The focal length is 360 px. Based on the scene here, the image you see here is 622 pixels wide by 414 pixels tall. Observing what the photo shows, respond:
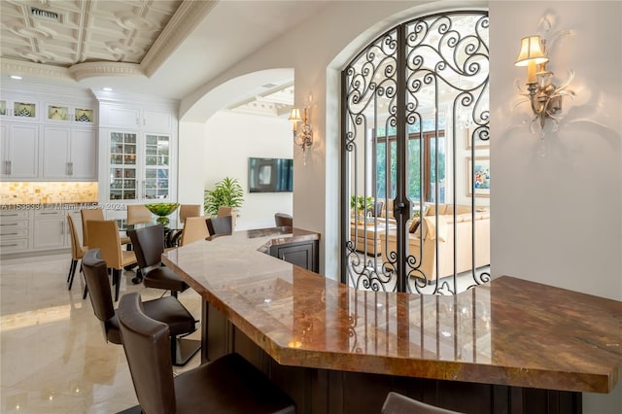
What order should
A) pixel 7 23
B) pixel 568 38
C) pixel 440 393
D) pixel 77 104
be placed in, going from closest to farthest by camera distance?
1. pixel 440 393
2. pixel 568 38
3. pixel 7 23
4. pixel 77 104

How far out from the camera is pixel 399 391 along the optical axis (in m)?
1.16

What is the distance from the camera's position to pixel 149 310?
2164 millimetres

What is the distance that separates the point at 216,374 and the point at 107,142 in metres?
6.57

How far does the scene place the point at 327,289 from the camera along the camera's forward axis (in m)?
1.57

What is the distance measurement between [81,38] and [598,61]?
17.7 feet

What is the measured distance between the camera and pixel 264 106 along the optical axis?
8.82 metres

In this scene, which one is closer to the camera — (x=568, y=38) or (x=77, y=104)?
(x=568, y=38)

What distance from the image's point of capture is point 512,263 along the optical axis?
2.02m

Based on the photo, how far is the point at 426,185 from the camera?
2.87 meters

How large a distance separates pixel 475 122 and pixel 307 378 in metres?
1.90

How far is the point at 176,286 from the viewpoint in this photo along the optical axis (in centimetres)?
269

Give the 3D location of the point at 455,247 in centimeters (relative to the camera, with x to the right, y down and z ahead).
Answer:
(101, 28, 252)

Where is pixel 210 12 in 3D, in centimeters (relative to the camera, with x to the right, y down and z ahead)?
(-94, -182, 335)

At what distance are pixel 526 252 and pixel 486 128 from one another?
816 millimetres

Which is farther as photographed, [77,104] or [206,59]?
[77,104]

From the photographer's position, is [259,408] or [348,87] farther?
[348,87]

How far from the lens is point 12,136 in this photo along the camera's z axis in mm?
6094

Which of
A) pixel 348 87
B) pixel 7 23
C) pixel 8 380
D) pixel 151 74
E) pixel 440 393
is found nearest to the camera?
pixel 440 393

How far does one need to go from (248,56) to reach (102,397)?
3873mm

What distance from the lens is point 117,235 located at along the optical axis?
4.12m

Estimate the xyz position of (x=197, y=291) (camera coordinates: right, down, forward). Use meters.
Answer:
(-0.51, 0.38, 1.61)

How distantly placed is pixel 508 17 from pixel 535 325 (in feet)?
5.59
